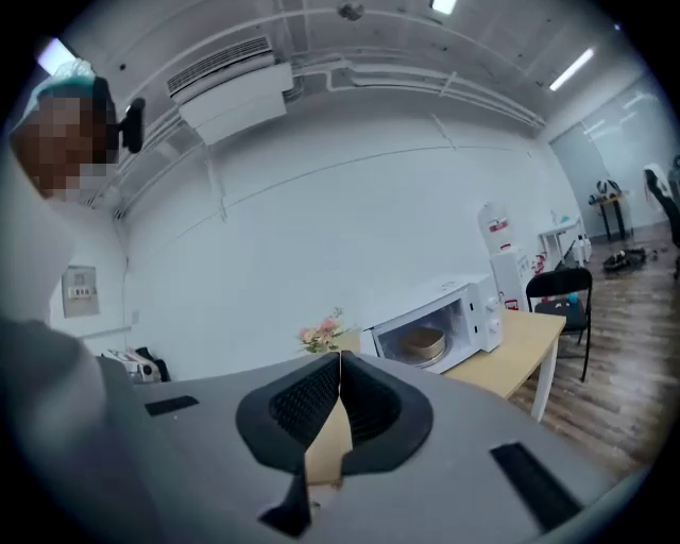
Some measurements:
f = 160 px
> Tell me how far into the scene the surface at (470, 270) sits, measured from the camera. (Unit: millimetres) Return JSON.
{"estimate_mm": 1263}
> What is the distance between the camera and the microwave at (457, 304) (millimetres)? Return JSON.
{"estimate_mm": 431}
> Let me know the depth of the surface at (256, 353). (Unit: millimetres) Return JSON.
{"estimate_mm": 1126}
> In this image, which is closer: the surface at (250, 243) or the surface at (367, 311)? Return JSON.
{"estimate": "surface at (367, 311)"}
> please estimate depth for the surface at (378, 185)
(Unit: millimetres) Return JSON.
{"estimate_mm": 1264}
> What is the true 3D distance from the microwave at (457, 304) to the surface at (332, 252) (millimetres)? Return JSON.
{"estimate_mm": 927}
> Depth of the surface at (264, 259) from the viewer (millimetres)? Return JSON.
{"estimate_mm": 1178}
